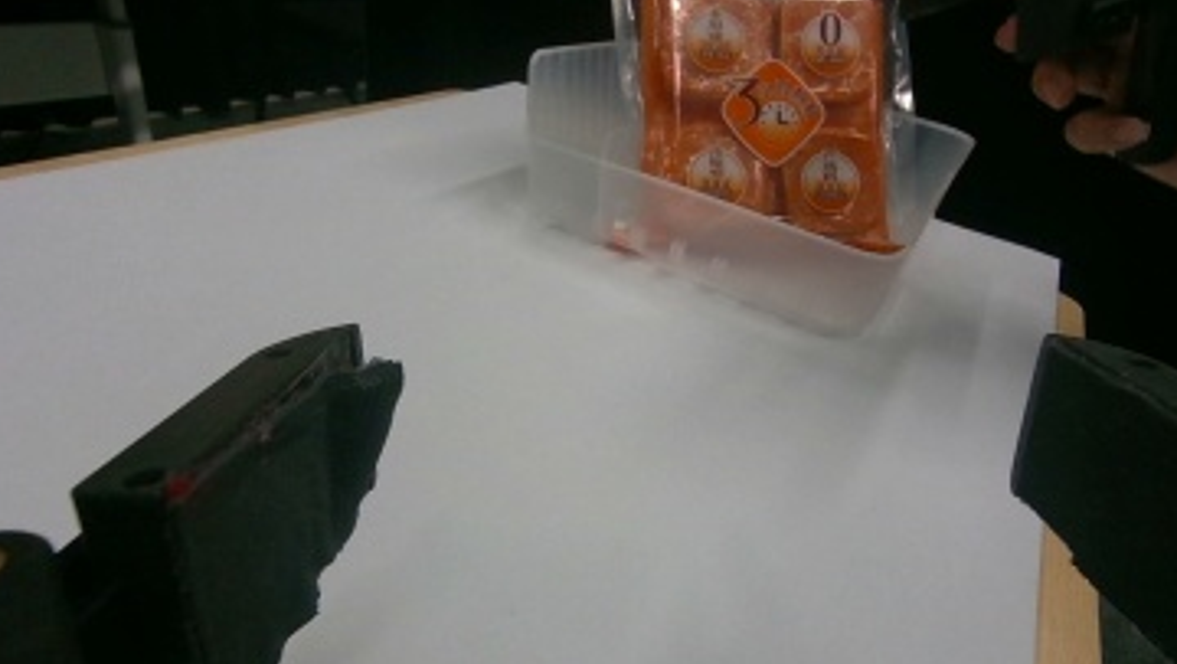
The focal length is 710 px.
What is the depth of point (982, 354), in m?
0.377
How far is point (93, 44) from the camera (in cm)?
145.8
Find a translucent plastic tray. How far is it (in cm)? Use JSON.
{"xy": [822, 282], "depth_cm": 34.7}
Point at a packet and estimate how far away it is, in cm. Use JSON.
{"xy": [760, 34], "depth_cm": 38.1}
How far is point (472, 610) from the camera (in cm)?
19.8
